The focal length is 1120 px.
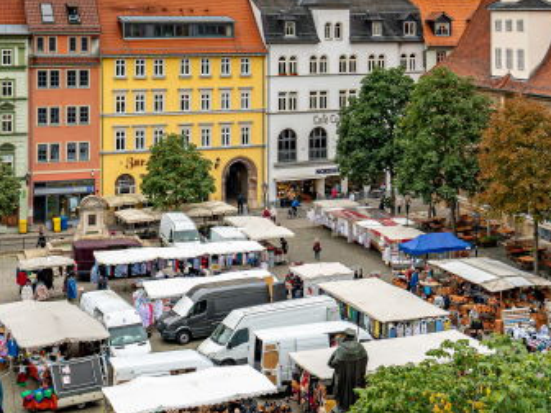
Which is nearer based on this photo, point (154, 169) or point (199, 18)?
point (154, 169)

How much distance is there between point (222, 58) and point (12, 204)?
63.6 ft

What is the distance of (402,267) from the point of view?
51850mm

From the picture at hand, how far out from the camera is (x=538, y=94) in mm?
62626

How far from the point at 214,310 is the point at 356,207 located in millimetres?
23168

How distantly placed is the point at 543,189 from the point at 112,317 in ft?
67.6

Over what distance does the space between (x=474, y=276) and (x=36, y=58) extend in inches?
1373

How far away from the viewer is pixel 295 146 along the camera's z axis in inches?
3008

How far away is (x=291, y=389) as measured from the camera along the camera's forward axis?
3457 centimetres

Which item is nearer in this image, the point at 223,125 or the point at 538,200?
the point at 538,200

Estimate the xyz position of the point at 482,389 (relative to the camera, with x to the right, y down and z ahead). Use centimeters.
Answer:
(300, 265, 1607)

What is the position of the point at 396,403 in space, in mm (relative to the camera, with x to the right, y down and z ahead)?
(1770, 2902, 16338)

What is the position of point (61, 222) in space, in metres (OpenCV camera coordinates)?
(-12.82, 0.94, 67.59)

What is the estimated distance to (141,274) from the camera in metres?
52.3

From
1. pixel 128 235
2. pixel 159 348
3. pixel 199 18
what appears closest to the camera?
pixel 159 348

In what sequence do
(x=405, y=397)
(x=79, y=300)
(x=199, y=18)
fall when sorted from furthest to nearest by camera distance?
(x=199, y=18), (x=79, y=300), (x=405, y=397)

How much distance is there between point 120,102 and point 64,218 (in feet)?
26.8

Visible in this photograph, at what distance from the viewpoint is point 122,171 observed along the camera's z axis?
70916 mm

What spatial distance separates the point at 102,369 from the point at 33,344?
2.50 m

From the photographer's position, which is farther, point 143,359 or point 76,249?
point 76,249

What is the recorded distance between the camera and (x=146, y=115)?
234ft

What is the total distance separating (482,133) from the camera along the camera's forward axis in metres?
52.0

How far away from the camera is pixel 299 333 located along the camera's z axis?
3524 centimetres
